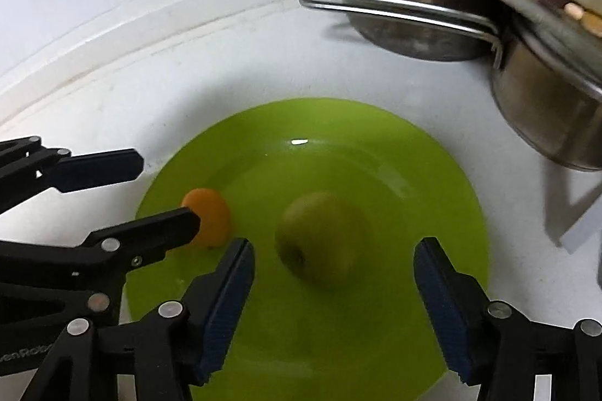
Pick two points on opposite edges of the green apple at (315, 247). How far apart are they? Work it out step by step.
Real size ~ 5.1 cm
Endpoints: (296, 276), (348, 201)
Size in pixels = sqrt((348 - 296)**2 + (276 - 201)**2) = 91 px
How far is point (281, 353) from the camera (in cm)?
15.6
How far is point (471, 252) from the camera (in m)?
0.17
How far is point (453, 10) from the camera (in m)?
0.24
